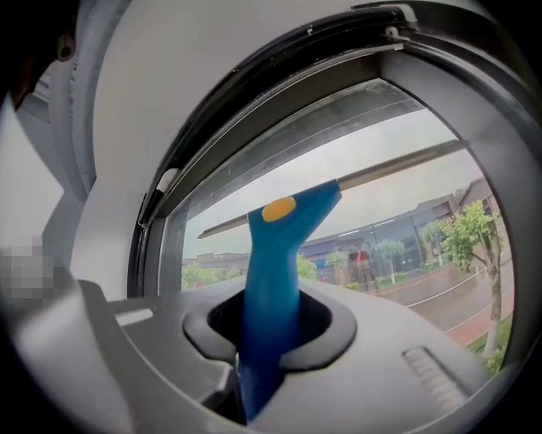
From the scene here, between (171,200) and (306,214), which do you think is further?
(171,200)

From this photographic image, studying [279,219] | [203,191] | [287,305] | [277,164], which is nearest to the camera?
[287,305]

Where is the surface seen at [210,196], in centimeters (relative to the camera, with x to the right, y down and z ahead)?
(-14.2, -4.2, 26.9)

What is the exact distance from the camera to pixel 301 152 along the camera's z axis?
160mm

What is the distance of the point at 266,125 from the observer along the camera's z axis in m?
0.187

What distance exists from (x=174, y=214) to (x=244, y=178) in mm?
371

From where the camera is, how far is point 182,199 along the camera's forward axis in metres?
0.355

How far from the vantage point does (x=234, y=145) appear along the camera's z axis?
0.214 metres

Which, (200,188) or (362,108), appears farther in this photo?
(200,188)

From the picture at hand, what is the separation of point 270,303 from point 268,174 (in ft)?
0.538

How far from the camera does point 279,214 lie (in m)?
0.094

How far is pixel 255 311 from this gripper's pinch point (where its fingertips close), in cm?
4.1

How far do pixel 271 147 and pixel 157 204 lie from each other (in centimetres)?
28.2

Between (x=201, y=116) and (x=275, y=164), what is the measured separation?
0.119 meters

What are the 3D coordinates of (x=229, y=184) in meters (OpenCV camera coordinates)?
(-0.084, -0.058, 0.234)

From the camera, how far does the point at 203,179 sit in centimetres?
28.9

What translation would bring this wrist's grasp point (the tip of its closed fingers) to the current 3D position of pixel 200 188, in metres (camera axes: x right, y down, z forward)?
(-0.186, -0.122, 0.199)

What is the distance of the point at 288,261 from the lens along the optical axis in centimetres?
7.6

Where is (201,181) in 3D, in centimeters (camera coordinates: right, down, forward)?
(-18.6, -8.5, 29.6)

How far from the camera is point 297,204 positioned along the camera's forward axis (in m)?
0.095

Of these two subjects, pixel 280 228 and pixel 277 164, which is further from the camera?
pixel 277 164

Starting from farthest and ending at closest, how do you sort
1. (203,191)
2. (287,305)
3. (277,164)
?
(203,191)
(277,164)
(287,305)

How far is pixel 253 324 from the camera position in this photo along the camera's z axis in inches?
2.47

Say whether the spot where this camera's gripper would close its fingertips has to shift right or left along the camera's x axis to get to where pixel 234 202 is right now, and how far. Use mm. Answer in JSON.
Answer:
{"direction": "left", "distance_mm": 63}

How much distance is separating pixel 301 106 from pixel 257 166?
11.9 cm

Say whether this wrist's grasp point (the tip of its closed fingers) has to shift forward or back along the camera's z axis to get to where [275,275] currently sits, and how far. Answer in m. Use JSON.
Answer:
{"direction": "back", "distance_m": 0.034}

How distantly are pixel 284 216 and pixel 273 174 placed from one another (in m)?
0.108
